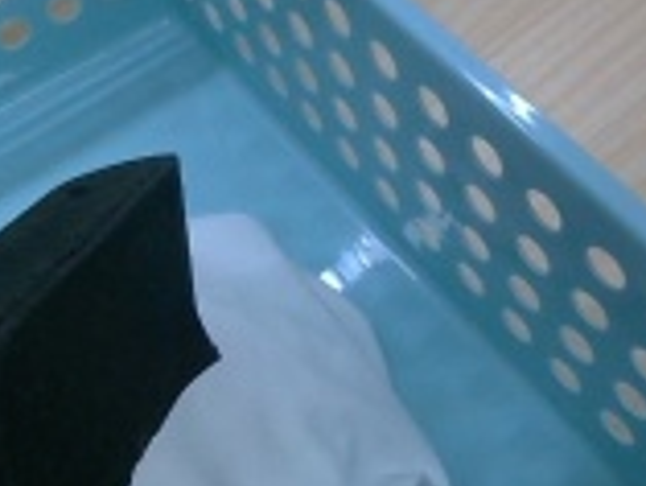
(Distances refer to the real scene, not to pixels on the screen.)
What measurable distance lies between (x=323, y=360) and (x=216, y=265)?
3.2 centimetres

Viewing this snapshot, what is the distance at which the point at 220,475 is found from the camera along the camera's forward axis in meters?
0.163

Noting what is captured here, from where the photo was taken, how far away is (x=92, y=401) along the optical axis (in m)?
0.082

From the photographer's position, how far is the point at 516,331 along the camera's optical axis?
19.6 cm

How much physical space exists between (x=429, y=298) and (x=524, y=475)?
0.048m

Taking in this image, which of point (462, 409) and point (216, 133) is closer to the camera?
point (462, 409)

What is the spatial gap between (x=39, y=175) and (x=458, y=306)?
0.390 ft

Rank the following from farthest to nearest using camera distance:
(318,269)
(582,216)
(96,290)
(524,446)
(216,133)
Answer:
(216,133), (318,269), (524,446), (582,216), (96,290)

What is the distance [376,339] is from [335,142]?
0.164ft

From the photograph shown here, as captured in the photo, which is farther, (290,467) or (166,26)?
(166,26)

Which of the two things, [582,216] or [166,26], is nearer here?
[582,216]

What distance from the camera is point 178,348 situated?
9.9cm

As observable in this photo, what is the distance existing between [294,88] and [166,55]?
0.059 meters

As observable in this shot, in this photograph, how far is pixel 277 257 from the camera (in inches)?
7.88

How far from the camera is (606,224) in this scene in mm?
141

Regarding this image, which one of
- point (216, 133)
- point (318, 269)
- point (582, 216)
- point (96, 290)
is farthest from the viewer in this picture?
point (216, 133)

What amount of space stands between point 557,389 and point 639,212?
0.069 metres

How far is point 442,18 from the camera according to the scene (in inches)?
10.64

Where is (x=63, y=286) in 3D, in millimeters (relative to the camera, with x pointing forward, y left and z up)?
(77, 20, -3)

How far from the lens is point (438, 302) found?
0.726ft

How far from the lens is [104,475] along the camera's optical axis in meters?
0.085

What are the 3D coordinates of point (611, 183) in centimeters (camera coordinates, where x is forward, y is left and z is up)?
(14.0, -4.7, 0.9)

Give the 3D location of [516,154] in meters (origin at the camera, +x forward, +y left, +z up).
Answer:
(0.152, -0.034, 0.015)
